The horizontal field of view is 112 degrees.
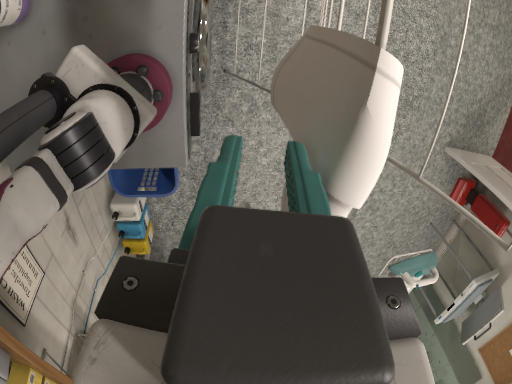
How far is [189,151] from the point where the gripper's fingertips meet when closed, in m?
0.51

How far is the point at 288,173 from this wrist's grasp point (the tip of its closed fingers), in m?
0.03

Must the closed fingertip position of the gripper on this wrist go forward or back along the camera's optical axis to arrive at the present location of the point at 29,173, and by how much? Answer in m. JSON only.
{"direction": "forward", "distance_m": 0.021}

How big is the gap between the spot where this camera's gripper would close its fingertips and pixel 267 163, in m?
1.49

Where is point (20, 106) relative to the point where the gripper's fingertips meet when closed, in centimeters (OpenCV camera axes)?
(-30.8, -8.3, 6.2)

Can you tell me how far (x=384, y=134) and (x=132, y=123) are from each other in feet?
1.11

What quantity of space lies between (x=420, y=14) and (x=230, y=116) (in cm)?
138.4

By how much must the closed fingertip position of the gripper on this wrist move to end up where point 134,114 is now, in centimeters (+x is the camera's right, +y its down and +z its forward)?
(-18.9, -9.0, 18.9)

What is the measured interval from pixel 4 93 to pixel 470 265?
364.4cm

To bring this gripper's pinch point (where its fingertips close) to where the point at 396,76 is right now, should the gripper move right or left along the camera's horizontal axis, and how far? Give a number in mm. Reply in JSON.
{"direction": "right", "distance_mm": 72}

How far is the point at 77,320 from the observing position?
2.980 ft

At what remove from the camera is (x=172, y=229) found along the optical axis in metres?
1.86

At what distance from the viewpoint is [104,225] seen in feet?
4.52

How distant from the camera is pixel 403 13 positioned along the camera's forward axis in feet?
3.75

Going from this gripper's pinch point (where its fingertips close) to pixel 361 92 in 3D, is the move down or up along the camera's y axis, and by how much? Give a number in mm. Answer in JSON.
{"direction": "up", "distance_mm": 26}

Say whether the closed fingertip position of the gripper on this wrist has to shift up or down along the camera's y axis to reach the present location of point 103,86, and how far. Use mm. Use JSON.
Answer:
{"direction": "up", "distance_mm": 129}

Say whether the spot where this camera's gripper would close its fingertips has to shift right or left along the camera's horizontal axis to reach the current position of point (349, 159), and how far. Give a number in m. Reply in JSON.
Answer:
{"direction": "right", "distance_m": 0.050}

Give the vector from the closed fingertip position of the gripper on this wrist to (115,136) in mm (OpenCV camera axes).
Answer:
(-197, -49, 152)

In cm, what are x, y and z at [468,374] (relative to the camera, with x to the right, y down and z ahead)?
(228.3, 196.1, 165.6)

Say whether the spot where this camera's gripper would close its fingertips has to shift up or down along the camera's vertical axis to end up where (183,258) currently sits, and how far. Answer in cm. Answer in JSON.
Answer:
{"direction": "down", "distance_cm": 4.7}
